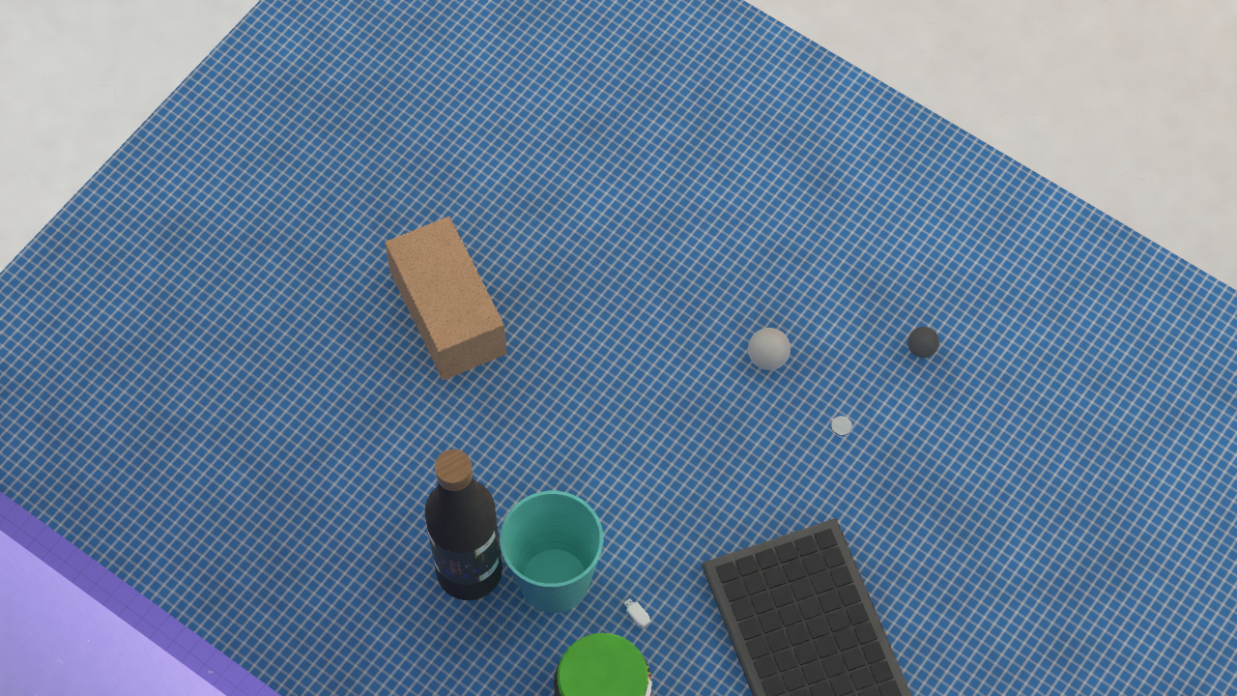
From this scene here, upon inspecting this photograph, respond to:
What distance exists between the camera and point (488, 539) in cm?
204.7

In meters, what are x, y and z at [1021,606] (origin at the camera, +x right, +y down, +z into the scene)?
(0.361, 0.232, 2.143)

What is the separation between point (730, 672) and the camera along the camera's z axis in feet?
6.941

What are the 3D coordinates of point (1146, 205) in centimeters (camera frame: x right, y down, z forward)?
(71.7, -19.3, 324.5)

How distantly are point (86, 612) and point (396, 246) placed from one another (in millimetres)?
733

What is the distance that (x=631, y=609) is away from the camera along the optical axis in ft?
7.000

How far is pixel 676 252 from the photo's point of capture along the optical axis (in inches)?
90.77

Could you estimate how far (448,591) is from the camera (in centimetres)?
214.0

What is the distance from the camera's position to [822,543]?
2152 millimetres

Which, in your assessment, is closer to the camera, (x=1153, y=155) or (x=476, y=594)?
(x=476, y=594)

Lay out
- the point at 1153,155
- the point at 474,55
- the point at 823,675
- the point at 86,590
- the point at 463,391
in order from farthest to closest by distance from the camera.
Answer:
the point at 1153,155 → the point at 474,55 → the point at 463,391 → the point at 823,675 → the point at 86,590

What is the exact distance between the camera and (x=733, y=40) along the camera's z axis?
2.415 m

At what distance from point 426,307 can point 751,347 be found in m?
0.304

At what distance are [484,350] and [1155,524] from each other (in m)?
0.636

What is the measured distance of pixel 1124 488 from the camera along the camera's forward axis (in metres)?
2.194

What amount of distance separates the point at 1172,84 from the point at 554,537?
1544 millimetres

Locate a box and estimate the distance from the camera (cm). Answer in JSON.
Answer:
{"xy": [445, 298], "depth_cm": 221.4}

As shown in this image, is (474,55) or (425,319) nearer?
(425,319)

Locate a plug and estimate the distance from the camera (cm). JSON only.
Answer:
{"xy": [637, 613], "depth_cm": 213.2}
